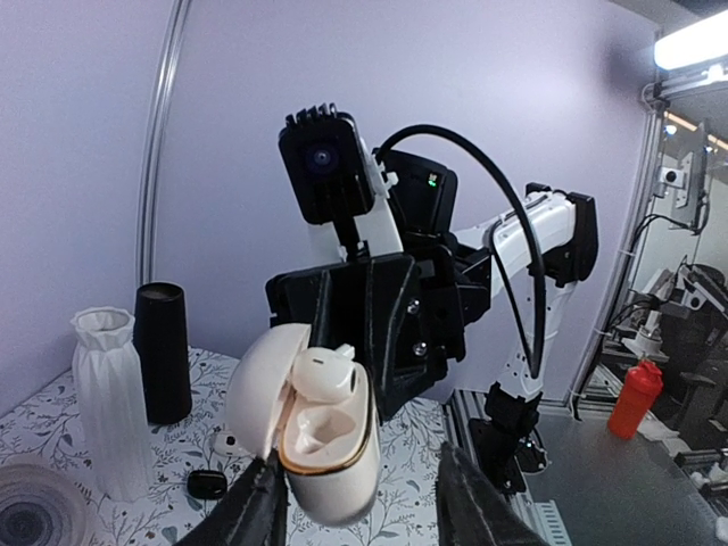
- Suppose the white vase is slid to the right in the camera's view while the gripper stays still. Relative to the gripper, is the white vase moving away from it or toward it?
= toward it
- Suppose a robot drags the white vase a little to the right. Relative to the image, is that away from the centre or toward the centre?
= toward the centre
